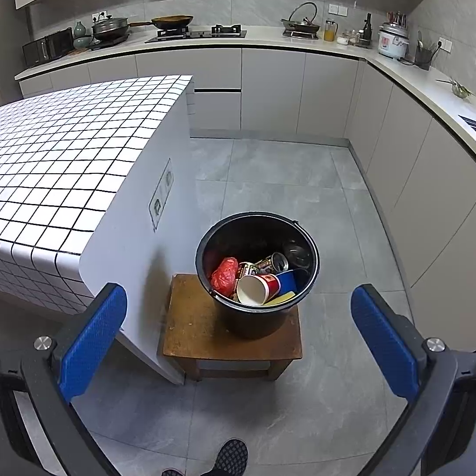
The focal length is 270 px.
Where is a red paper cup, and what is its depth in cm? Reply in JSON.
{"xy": [255, 290], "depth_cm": 52.9}
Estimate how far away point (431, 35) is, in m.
1.302
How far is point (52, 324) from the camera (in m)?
1.003
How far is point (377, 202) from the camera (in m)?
1.516
